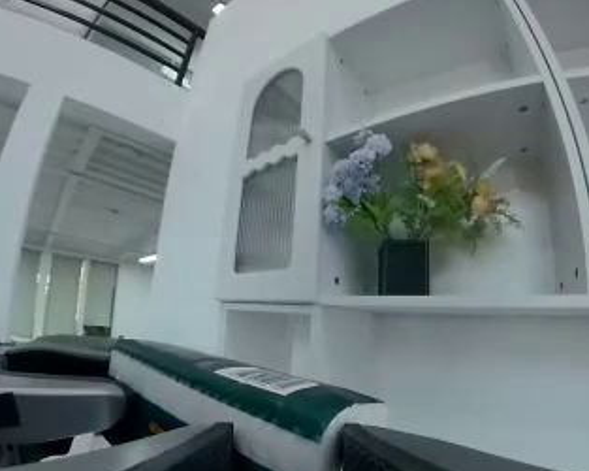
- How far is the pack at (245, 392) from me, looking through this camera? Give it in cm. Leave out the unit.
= 10.3
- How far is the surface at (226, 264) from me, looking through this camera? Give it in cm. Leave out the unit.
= 65.6
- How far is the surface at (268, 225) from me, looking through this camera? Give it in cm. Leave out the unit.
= 60.3
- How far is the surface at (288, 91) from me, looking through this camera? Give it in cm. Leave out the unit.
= 67.9
